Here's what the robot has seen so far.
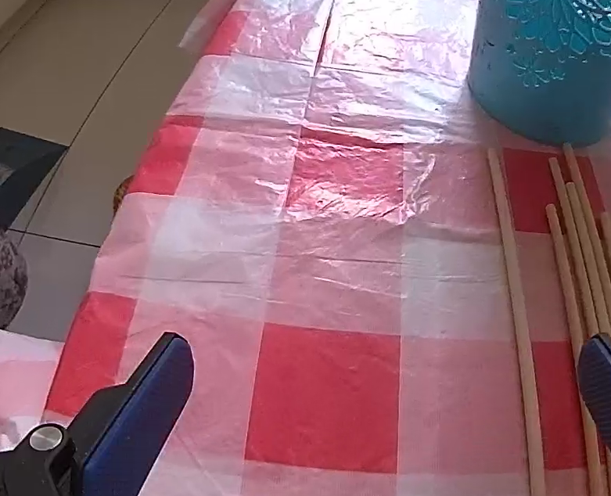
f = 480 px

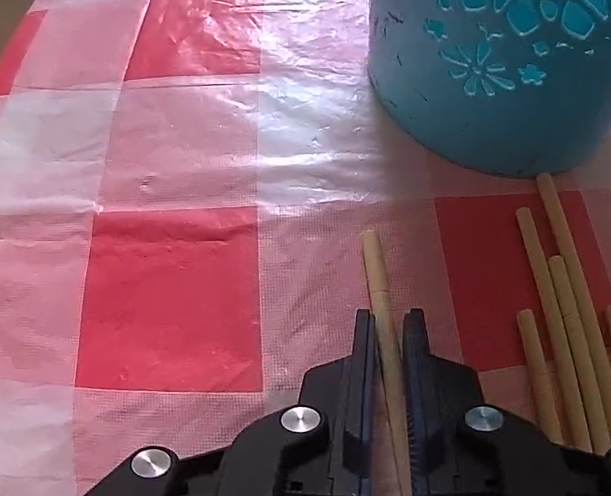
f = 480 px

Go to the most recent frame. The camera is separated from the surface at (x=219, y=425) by 12 centimetres.
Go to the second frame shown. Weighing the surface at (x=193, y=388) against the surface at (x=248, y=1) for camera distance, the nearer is the surface at (x=193, y=388).
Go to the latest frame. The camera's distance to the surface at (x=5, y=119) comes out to 17 centimetres.
